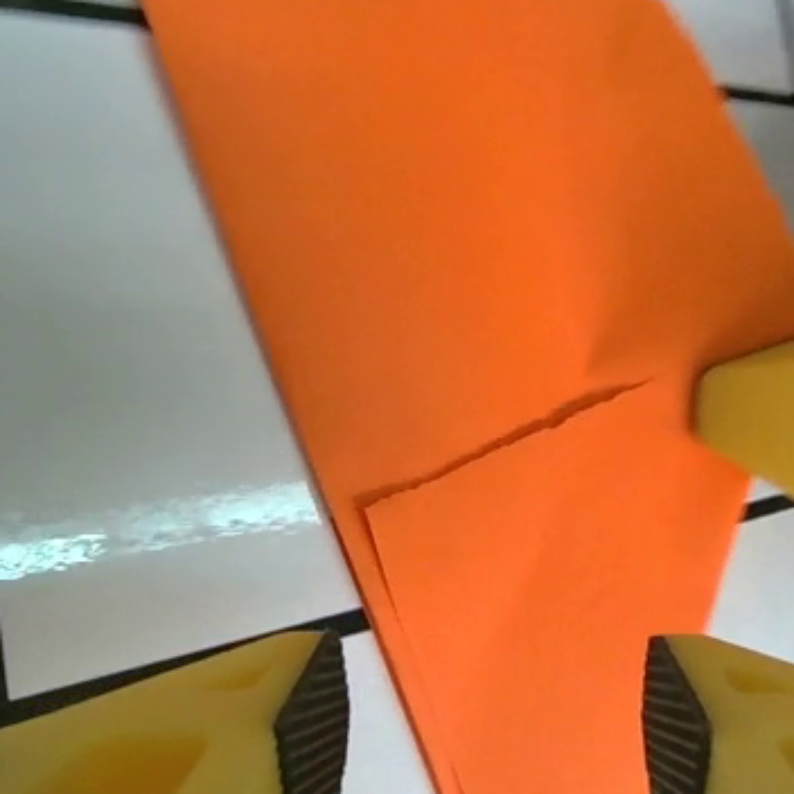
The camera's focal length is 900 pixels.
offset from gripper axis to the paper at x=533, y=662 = 0.7 cm to the right, 5.1 cm down
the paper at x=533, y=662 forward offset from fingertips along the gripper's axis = 5.1 cm
